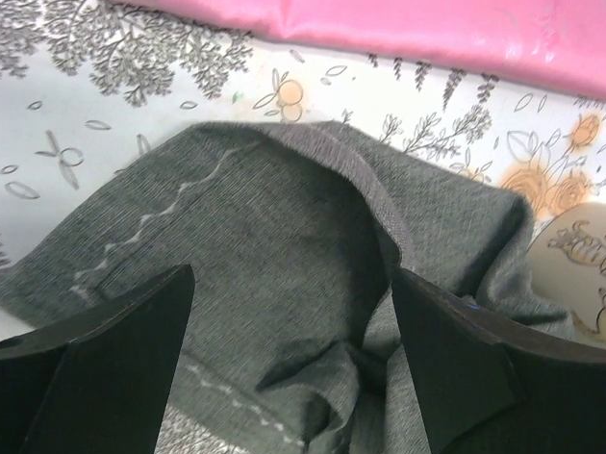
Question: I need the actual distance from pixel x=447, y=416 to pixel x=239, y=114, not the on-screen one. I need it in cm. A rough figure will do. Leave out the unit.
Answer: 12

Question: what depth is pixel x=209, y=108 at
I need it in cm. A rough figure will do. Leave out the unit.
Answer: 14

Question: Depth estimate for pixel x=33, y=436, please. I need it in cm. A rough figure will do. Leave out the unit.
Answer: 6

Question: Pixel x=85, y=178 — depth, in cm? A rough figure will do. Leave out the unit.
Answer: 14

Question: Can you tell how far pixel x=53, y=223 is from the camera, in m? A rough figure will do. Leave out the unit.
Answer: 0.14

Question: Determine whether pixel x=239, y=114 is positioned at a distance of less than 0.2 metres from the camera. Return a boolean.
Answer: True

